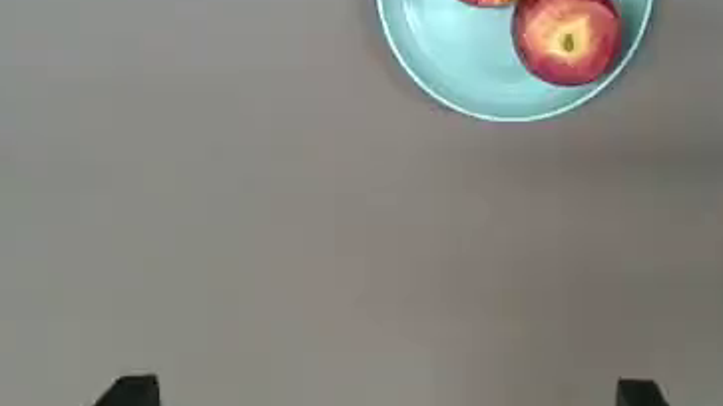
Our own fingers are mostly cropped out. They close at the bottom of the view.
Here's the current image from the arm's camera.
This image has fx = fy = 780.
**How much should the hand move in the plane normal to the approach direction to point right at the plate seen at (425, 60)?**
Left: 0.6 cm and up: 5.6 cm.

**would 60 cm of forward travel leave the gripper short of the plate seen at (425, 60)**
No.

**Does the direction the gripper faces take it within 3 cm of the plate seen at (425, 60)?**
No.

